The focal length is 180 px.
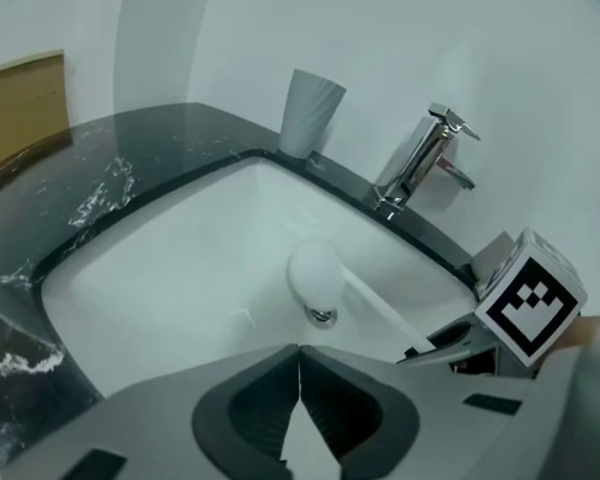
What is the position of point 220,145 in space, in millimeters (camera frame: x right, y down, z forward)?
(-129, -156, 276)

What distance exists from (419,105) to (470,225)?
26.8 centimetres

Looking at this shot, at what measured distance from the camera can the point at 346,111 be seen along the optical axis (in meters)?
0.31

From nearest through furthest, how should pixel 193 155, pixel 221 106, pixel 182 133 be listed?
pixel 193 155 < pixel 182 133 < pixel 221 106

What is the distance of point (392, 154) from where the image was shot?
325mm

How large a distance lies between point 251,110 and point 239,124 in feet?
0.19

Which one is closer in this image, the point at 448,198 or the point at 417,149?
the point at 417,149

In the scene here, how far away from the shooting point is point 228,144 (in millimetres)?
284

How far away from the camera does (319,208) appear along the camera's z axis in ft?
0.97

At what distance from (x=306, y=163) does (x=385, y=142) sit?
0.524 ft

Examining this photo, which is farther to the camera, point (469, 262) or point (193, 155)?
point (469, 262)

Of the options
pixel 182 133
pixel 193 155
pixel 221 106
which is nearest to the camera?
pixel 193 155

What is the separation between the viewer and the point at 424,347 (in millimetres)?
141

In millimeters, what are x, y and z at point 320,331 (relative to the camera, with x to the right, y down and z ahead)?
(37, 163, 306)

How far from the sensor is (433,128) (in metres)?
0.21

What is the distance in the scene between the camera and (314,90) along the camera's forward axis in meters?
0.22

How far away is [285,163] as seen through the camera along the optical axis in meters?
0.30

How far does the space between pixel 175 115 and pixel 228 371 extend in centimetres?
49.8

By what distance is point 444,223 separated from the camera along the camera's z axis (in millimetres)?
349

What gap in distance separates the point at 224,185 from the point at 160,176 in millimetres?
83

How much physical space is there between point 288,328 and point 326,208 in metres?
0.20

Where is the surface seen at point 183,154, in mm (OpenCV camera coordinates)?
(-167, -126, 233)

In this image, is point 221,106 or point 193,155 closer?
point 193,155
